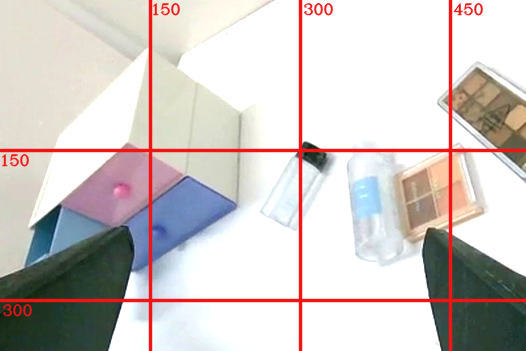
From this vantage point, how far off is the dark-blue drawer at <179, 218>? 65.6 centimeters.
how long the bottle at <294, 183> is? 9.0 centimeters.
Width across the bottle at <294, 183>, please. 4.3 centimeters.
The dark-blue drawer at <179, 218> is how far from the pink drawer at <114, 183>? 9.7 centimeters.
